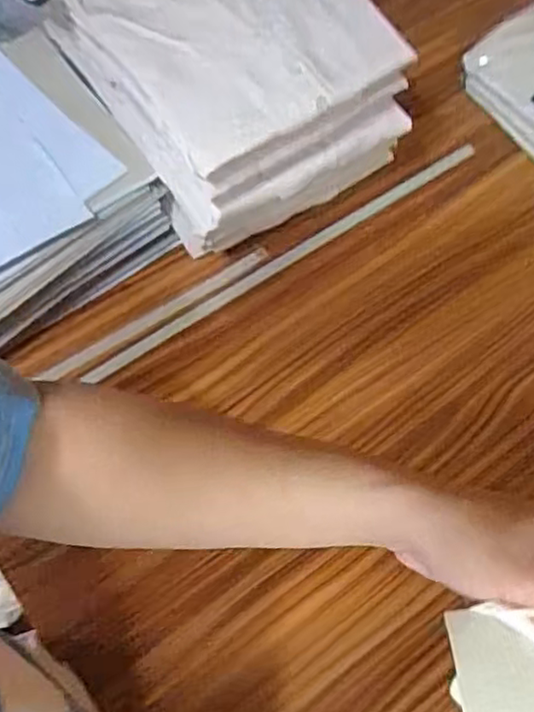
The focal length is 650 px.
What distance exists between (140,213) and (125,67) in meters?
0.12

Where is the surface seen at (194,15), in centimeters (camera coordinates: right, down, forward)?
(-5.1, -25.8, 57.6)

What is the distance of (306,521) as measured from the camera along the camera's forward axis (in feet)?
1.16

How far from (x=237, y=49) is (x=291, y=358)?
0.824 feet

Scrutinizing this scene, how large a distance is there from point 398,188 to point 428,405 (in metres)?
0.25

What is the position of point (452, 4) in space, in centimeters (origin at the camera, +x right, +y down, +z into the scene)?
(22.5, -40.5, 83.3)

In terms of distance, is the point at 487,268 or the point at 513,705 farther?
the point at 487,268

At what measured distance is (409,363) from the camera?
0.62 metres

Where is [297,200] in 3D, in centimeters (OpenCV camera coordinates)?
(3.2, -13.9, 64.1)

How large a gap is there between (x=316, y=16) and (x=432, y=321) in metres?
0.27

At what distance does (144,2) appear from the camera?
0.59m

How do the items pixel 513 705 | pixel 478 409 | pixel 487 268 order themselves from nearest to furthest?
pixel 513 705
pixel 478 409
pixel 487 268

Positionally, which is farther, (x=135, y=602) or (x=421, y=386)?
(x=421, y=386)

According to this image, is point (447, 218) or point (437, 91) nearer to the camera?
point (447, 218)

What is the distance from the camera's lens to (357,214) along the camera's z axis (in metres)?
0.70

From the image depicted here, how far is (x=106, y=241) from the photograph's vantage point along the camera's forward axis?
638 millimetres

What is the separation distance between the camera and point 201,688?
0.49 metres

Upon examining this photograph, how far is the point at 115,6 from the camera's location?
23.25 inches

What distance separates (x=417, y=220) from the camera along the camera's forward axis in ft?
2.27

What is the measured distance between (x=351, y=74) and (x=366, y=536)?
0.38 meters

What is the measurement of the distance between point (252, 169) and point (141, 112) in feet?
0.36

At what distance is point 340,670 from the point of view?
488 millimetres

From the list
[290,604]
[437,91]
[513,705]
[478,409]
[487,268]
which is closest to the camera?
[513,705]
